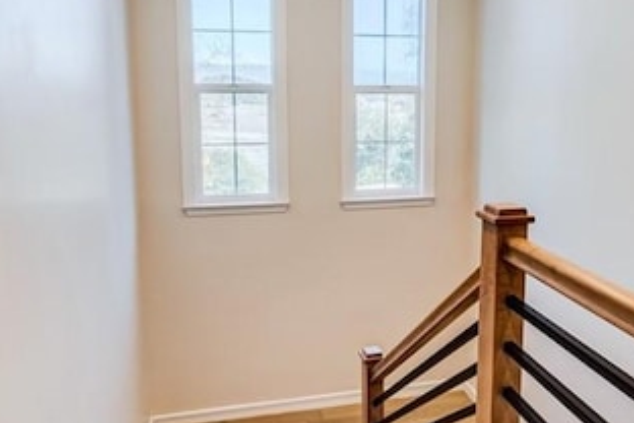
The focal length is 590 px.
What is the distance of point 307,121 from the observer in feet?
13.4

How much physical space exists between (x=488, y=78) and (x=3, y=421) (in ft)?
11.0

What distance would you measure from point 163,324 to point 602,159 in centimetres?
299

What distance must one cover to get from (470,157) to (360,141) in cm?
82

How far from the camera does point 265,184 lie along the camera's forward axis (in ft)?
13.8

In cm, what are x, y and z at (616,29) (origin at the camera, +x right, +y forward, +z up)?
(137, 251, 83)

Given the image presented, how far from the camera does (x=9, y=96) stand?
1.55m

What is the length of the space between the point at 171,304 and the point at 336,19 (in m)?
2.22

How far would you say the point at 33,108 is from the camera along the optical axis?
68.6 inches

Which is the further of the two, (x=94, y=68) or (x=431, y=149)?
(x=431, y=149)

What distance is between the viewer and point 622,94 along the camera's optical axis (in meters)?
2.50

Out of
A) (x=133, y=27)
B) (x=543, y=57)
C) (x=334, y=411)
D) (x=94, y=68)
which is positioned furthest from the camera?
(x=334, y=411)

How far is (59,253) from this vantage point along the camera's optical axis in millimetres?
2037

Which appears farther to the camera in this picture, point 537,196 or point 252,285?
point 252,285

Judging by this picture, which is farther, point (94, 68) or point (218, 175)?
point (218, 175)

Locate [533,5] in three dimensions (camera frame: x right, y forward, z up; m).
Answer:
(1.26, 3.23, 1.20)

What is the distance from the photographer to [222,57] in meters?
3.97

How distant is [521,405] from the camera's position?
5.06ft

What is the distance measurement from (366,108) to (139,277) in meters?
1.88

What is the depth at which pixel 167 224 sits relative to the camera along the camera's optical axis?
13.4 feet

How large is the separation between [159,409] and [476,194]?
8.72 feet

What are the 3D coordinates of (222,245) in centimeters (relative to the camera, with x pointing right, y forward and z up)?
(-61, 418, -21)

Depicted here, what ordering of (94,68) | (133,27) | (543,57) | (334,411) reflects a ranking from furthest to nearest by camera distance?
(334,411) > (133,27) > (543,57) > (94,68)
